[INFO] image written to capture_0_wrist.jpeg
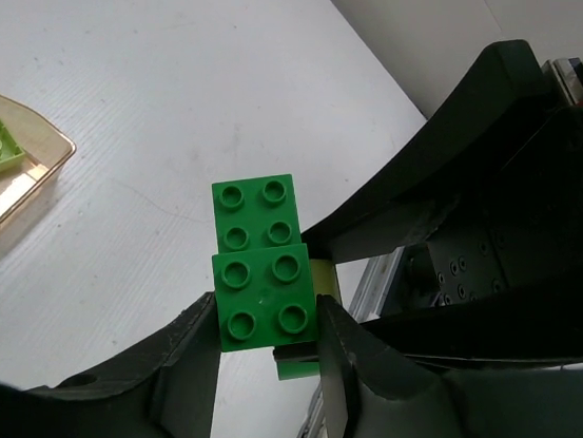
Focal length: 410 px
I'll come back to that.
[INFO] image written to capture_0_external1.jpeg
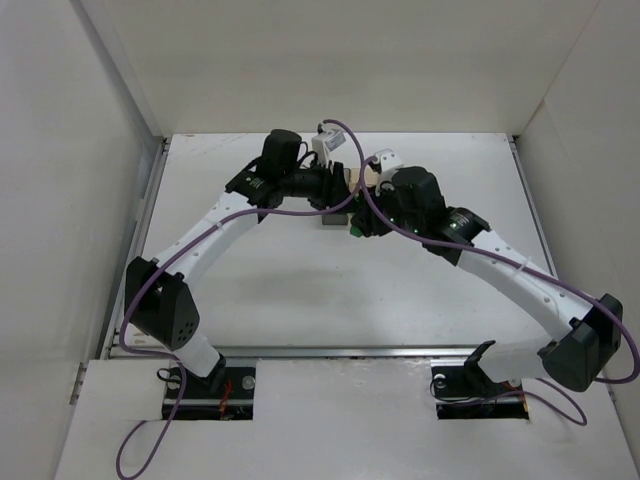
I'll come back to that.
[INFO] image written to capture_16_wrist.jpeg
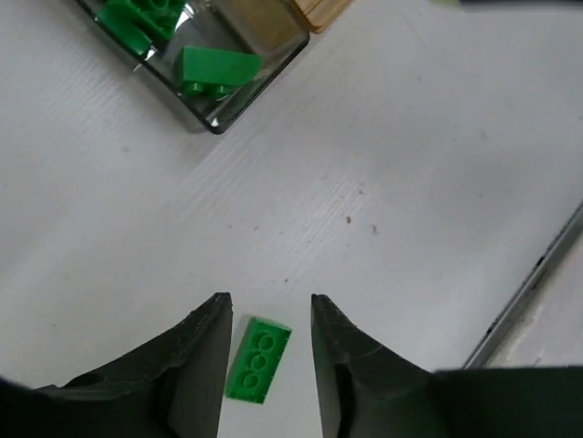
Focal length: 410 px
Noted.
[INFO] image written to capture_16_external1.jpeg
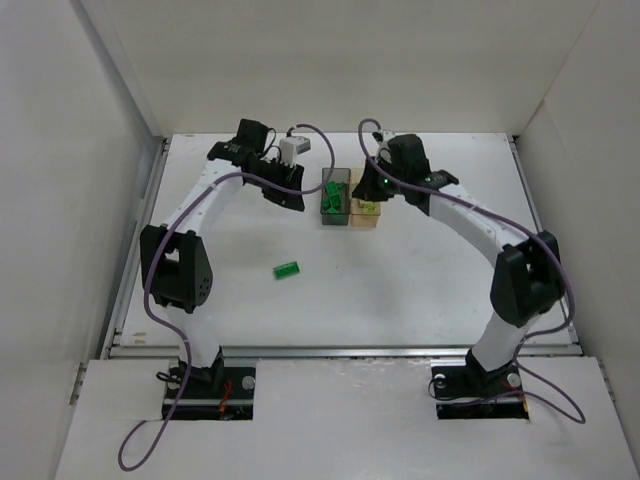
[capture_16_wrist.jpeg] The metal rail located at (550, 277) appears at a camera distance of 44.4 centimeters.
